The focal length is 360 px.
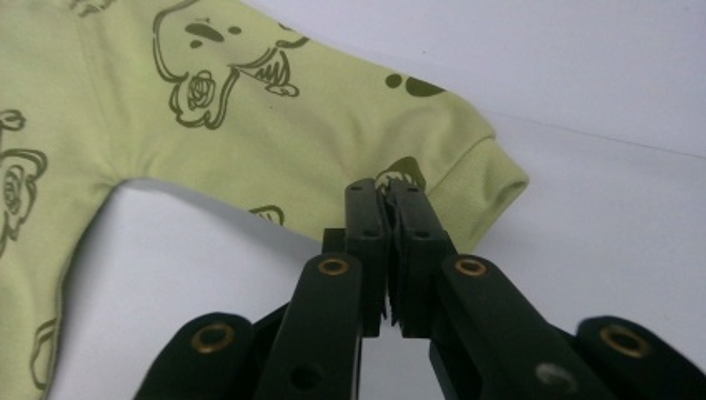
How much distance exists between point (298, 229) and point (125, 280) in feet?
0.242

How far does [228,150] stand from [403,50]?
94mm

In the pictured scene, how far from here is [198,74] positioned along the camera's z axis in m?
0.167

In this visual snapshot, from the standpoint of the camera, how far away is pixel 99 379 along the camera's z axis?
13.8 cm

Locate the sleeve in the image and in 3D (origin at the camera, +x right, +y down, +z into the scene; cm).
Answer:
[333, 125], at (-0.8, -3.2, 15.8)

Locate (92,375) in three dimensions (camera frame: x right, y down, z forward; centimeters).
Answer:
(-10.0, 6.8, 13.8)

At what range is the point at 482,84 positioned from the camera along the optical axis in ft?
0.551

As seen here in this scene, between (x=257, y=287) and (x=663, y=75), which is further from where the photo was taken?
(x=663, y=75)

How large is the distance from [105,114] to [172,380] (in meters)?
0.150

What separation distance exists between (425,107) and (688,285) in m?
0.127

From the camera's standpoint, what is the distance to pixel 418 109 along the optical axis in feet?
0.511

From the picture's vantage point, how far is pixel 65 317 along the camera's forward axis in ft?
0.472

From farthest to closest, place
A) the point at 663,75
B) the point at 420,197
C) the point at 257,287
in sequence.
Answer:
the point at 663,75 → the point at 257,287 → the point at 420,197

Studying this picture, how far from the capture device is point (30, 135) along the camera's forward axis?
0.156 metres

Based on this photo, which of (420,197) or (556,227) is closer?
(420,197)

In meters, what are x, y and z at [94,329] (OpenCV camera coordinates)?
(-0.103, 0.051, 0.143)

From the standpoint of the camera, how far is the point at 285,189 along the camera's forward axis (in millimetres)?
153

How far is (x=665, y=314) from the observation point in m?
0.141
